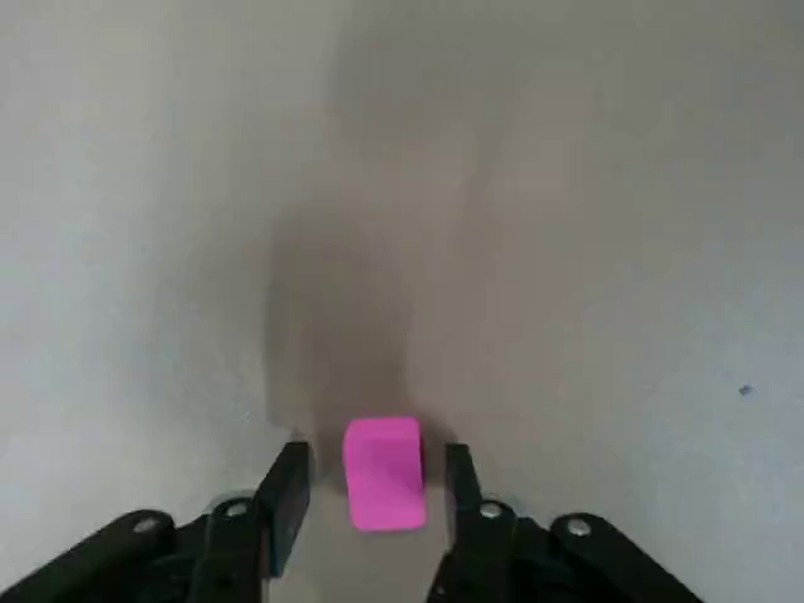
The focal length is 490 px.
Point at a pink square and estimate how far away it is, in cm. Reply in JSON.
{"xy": [381, 446], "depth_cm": 14.6}
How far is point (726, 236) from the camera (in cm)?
14.0
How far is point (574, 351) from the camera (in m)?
0.15
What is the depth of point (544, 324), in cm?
14.7
